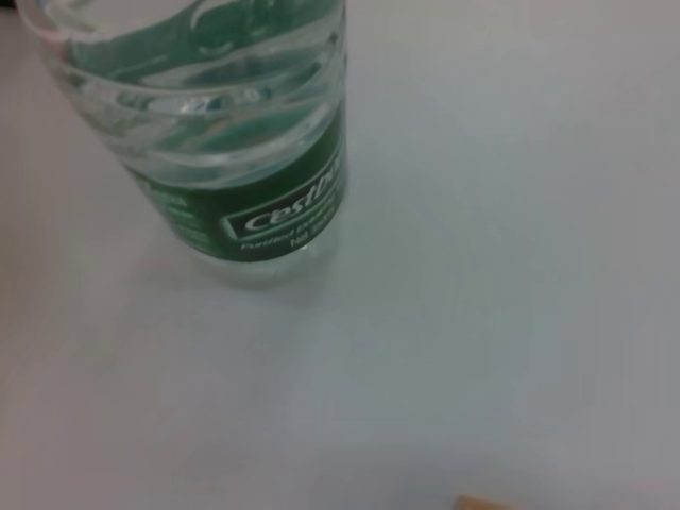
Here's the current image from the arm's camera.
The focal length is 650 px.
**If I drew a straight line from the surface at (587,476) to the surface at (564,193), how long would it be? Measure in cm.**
9.3 centimeters

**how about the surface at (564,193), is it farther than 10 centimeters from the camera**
Yes

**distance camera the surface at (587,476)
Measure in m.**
0.196 meters

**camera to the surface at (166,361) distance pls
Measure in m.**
0.212 meters

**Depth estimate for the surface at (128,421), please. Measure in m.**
0.206 meters

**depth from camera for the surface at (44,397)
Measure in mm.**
210 millimeters

